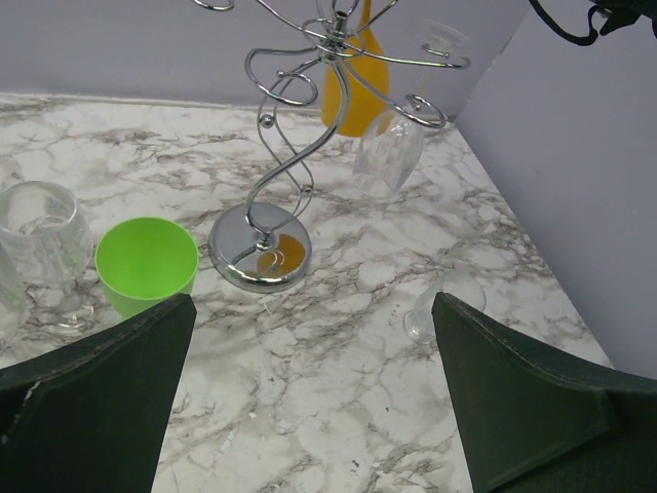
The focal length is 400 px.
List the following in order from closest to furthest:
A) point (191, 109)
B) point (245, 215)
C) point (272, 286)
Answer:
point (245, 215) → point (272, 286) → point (191, 109)

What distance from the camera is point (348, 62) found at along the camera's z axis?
0.396 meters

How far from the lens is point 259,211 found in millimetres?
582

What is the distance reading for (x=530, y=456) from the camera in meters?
0.079

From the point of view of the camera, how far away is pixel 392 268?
0.649 meters

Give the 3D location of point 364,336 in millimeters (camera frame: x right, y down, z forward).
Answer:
(46, 119, 563)

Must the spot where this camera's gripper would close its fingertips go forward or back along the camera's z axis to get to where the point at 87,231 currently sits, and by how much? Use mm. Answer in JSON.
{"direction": "forward", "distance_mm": 209}

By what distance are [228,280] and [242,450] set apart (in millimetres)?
209

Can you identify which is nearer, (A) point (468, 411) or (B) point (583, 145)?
(A) point (468, 411)

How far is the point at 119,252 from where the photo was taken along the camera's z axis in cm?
36.1

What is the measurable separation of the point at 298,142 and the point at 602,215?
1.869ft

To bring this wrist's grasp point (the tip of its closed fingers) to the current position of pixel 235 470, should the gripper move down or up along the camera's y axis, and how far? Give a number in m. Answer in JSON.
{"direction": "down", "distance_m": 0.213}

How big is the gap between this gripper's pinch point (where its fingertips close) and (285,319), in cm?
39.9

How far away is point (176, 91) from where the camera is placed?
695 mm

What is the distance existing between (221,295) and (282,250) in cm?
10.7

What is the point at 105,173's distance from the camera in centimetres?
56.9

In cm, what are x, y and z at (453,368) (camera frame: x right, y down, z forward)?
(3.9, 3.7, 12.8)

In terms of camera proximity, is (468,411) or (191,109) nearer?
(468,411)

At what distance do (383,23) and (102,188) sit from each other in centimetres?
54.6

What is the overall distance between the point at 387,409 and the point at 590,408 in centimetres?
49.0

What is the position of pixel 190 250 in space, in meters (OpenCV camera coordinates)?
(-0.131, -0.001, 0.372)

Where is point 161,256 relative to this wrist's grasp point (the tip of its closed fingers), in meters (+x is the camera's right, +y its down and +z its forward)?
(-0.161, -0.014, 0.246)

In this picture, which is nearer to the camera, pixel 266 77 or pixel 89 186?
pixel 89 186

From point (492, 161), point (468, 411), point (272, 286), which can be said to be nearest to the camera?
point (468, 411)

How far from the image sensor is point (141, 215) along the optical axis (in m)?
0.551

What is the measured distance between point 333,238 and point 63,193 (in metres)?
0.383

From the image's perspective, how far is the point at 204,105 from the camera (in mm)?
717
